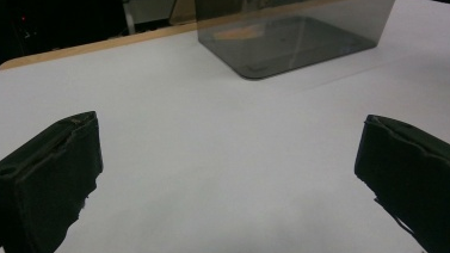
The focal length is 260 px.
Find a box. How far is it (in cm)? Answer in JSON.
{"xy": [287, 19], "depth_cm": 27.2}
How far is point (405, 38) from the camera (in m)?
0.383
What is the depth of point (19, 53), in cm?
114.7
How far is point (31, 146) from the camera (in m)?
0.066
